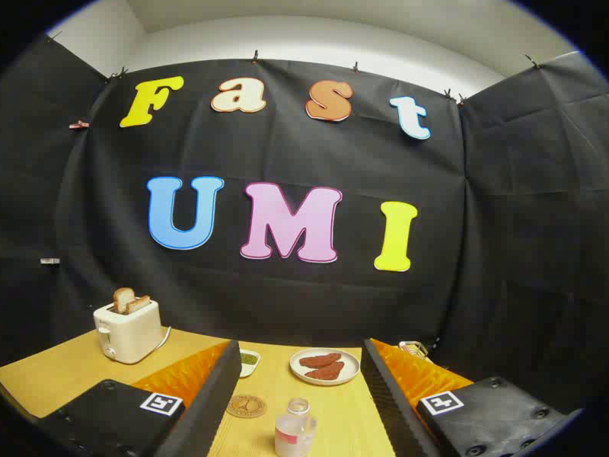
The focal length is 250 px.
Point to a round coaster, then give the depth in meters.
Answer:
(246, 406), 0.382 meters

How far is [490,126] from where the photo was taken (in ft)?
2.707

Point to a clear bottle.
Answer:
(294,431)

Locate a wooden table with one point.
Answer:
(41, 380)

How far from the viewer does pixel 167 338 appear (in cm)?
65.9

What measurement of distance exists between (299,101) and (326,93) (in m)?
0.136

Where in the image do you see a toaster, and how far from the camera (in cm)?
(128, 331), 45.9 cm

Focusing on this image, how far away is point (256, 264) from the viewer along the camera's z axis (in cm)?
85.8

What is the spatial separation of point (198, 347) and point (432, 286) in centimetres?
91.1

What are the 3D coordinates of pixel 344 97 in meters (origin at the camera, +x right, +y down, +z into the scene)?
(0.173, -0.662, 0.950)

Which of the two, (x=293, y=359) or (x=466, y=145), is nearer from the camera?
(x=293, y=359)

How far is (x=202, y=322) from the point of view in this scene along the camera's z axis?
825 mm

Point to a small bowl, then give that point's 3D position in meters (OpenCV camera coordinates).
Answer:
(249, 361), at (-0.158, 0.429, 0.601)

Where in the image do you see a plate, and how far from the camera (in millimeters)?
[325,366], 604 millimeters

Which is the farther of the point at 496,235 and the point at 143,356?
the point at 496,235

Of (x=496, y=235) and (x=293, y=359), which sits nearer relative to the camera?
(x=293, y=359)

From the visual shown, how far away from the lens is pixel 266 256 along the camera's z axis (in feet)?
2.828

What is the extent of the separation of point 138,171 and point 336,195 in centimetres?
81.9

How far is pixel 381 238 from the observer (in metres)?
0.902

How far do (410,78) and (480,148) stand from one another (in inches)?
23.55

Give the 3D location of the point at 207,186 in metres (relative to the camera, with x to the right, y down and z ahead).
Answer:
(-0.358, -0.182, 0.863)

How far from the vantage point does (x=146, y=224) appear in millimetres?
834

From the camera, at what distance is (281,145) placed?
90.0cm
